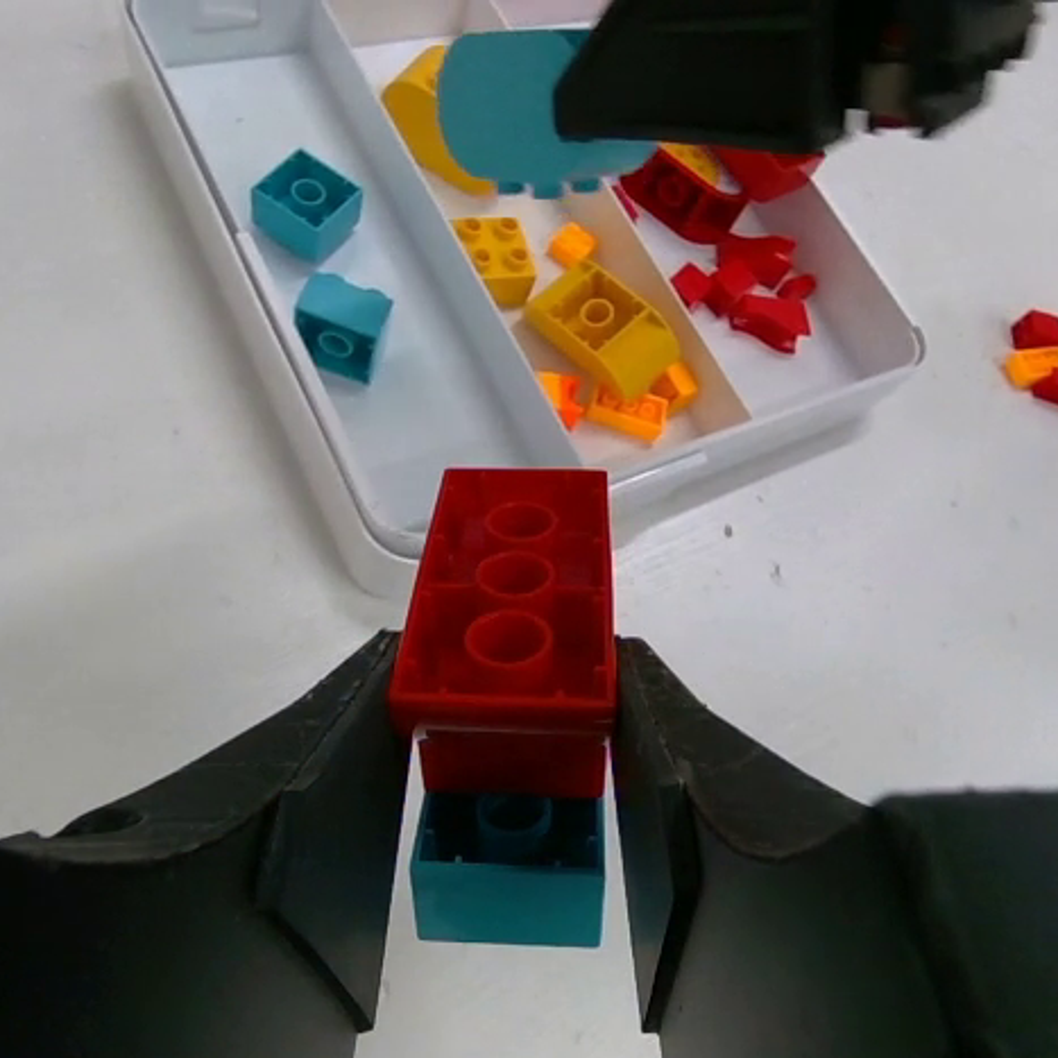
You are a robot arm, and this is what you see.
To slide the teal lego at (506, 871) away from the red lego at (703, 214), which way do I push it, left or right, from the camera's view? -> left
Is the claim 'the teal square brick at (304, 202) is nearer the camera than the teal lego at (506, 871)' false? -> yes
If the teal lego at (506, 871) were spun around to face directly away from the teal square brick at (304, 202), which side of the picture would it be facing, left or right? -> right
If something were placed exactly halfway between the teal square brick at (304, 202) and the red lego at (703, 214), would it appear to the left of the teal square brick at (304, 202)? -> no
If the photo is trimmed a little at a time from the top, which of the red lego at (703, 214) or the teal lego at (506, 871) gets cut off first? -> the red lego
